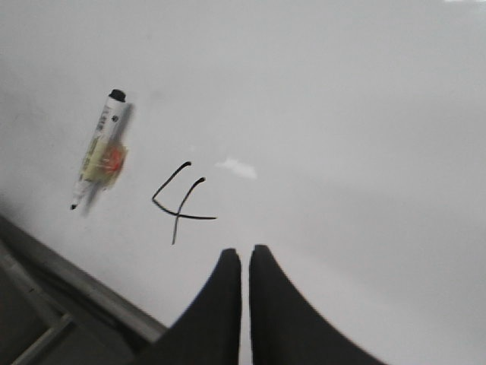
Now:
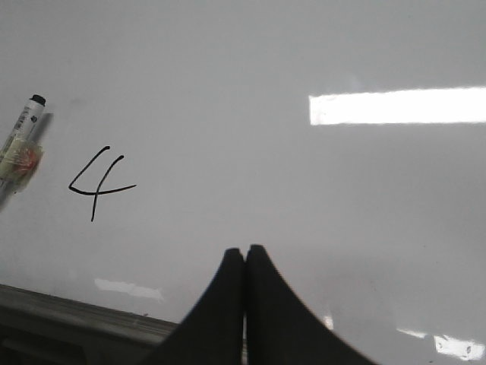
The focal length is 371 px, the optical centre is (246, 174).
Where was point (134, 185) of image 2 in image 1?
[215, 218]
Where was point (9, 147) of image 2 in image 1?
[94, 150]
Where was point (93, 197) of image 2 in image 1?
[174, 218]
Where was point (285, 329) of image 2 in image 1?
on the gripper
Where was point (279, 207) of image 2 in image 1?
[380, 301]
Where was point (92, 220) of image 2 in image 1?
[173, 244]
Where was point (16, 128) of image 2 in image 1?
[98, 129]
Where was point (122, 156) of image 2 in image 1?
[203, 178]
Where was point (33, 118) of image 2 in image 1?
[113, 118]
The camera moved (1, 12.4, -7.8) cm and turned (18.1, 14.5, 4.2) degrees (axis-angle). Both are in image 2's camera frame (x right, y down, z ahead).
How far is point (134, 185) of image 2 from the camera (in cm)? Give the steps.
Same point in image 1: (215, 218)
Lens distortion: small
Without the rotation = (215, 218) rotated by (-18.1, -14.5, -4.2) degrees = (116, 360)
Parallax in y = 360 − 185 = 175 px
Pixels from centre = 360 − 174 = 186 px
Depth = (focal length × move down − pixels from centre × move ahead) / parallax = (371 × 12.4 − 186 × (-7.8)) / 175 = (4600.4 − (-1450.8)) / 175 = 6051.2 / 175 = 34.6 cm
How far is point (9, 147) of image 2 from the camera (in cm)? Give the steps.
Same point in image 1: (94, 150)
Lens distortion: small
Without the rotation = (94, 150) rotated by (-18.1, -14.5, -4.2) degrees = (-38, 293)
Parallax in y = 293 − 147 = 146 px
Pixels from centre = 293 − 174 = 119 px
Depth = (focal length × move down − pixels from centre × move ahead) / parallax = (371 × 12.4 − 119 × (-7.8)) / 146 = (4600.4 − (-928.2)) / 146 = 5528.6 / 146 = 37.9 cm
